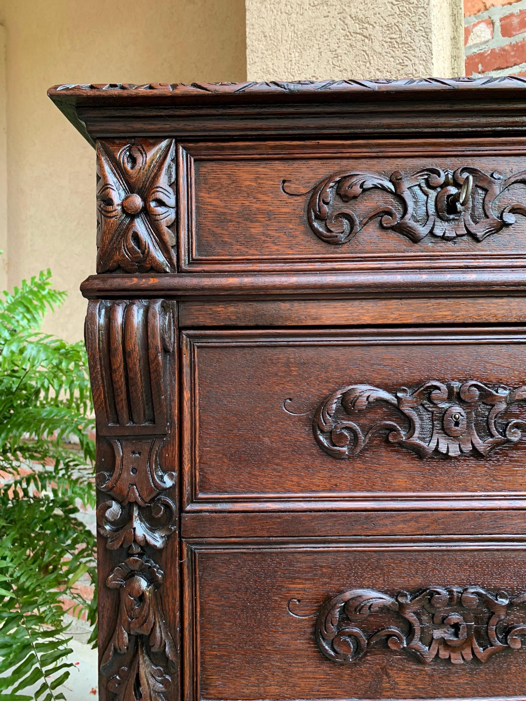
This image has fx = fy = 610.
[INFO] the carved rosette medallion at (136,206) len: 13.5 cm
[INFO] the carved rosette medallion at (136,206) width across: 7.8 cm
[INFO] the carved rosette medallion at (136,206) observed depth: 61.4 cm
